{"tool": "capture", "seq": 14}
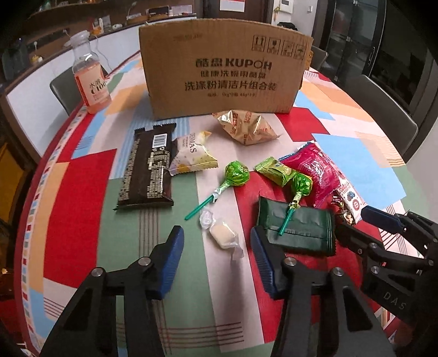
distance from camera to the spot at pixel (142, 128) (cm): 21
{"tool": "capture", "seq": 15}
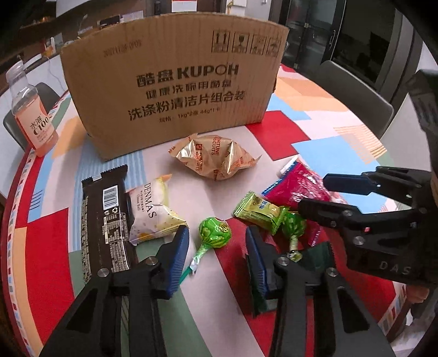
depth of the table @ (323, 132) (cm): 25
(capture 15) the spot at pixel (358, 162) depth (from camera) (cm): 22
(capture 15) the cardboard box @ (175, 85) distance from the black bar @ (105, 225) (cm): 15
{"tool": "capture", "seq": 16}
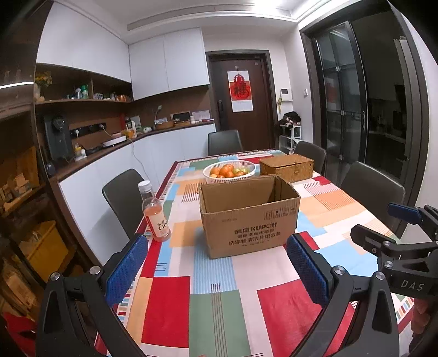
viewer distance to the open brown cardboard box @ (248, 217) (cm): 36
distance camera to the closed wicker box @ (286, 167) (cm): 72
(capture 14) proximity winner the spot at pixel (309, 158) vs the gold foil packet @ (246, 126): spot at pixel (309, 158)
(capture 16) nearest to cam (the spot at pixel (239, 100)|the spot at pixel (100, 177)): spot at pixel (100, 177)
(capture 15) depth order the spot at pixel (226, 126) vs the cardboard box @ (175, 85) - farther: spot at pixel (226, 126)
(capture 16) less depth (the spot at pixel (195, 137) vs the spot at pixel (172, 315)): spot at pixel (172, 315)
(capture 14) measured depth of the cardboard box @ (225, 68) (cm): 18
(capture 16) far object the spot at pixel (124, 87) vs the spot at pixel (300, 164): spot at pixel (124, 87)
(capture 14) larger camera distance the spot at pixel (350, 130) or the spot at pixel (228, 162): spot at pixel (350, 130)
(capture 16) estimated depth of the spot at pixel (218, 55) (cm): 197
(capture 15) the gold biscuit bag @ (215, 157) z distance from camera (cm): 15
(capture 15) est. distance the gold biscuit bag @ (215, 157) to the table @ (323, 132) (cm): 23
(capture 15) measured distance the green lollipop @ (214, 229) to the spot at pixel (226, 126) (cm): 15
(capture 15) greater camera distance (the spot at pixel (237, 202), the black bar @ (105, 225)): spot at pixel (237, 202)
